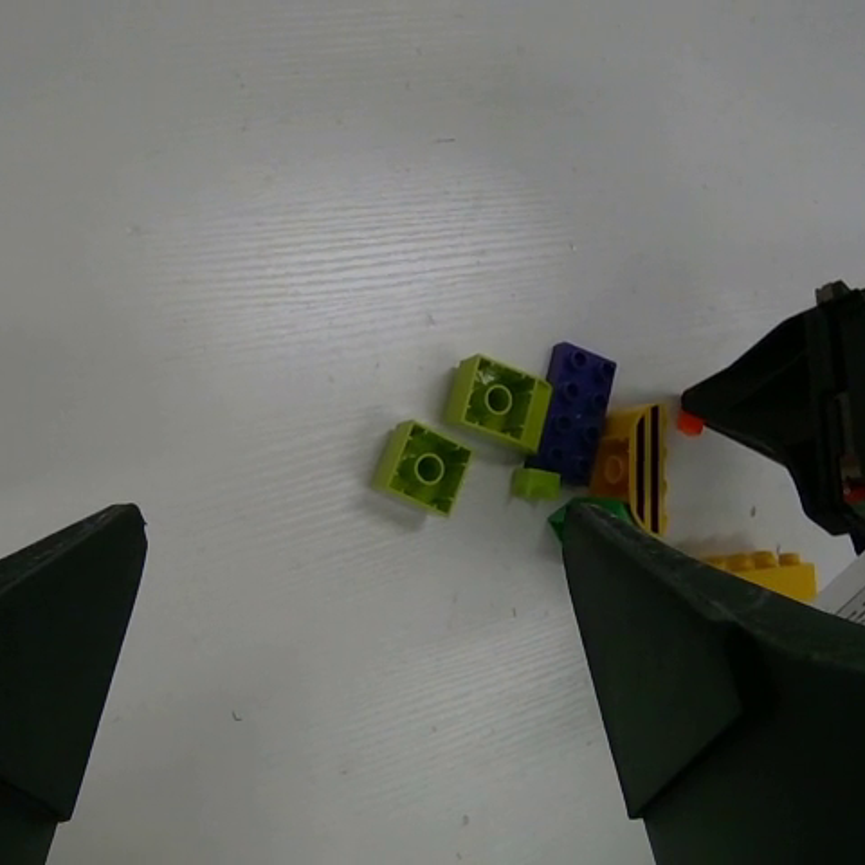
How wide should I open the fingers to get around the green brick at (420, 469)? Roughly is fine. About 4 centimetres.
